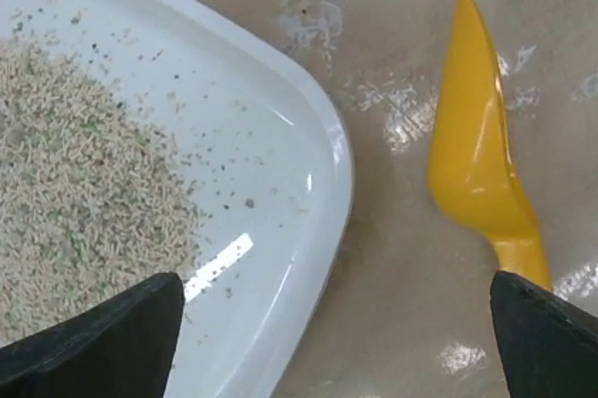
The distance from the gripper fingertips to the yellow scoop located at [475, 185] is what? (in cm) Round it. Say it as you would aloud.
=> twelve centimetres
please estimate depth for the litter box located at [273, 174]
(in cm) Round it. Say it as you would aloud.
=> thirty-two centimetres
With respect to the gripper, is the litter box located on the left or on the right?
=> left
